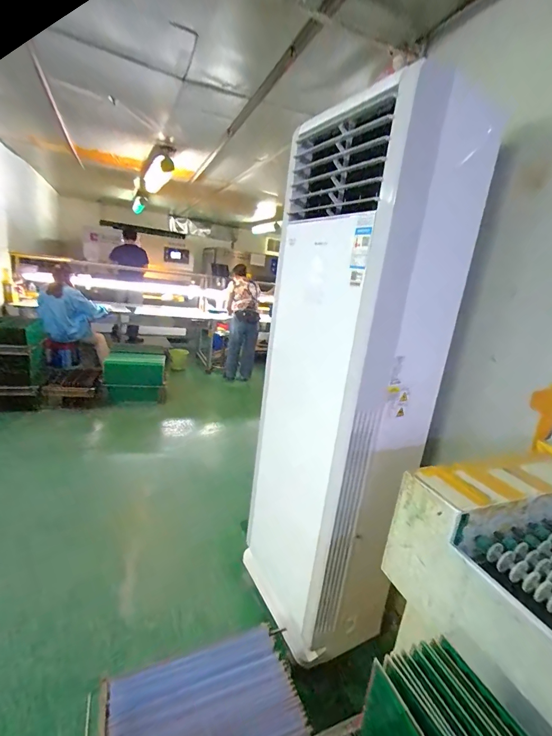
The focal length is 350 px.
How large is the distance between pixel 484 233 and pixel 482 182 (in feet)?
1.21

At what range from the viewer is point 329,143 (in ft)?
4.27

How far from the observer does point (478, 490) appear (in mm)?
758

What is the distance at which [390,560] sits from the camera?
32.90 inches

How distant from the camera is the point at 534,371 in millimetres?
1226

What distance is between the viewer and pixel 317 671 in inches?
54.65

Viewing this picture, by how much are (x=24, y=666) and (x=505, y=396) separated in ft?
6.86

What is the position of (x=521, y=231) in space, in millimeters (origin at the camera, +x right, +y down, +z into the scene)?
(883, -489, 1266)

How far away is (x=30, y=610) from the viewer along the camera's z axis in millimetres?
1542

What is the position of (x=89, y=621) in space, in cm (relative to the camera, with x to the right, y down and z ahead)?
(-81.2, 110.1, 153.1)

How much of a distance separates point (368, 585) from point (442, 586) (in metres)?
0.89

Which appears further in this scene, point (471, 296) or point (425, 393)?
point (471, 296)

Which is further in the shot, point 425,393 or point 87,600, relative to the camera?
point 87,600

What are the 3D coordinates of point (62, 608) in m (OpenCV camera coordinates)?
(-0.955, 1.073, 1.573)

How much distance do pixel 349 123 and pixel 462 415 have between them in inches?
46.24

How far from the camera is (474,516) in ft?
2.35

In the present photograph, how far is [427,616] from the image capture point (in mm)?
726

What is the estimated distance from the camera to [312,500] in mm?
1806

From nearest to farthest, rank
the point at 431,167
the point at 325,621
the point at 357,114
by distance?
the point at 431,167, the point at 357,114, the point at 325,621

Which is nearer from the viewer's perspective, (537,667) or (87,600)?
(537,667)

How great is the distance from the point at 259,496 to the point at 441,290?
136.0 centimetres

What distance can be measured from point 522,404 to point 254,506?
52.68 inches

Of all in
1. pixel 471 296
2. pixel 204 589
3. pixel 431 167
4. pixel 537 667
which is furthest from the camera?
pixel 204 589
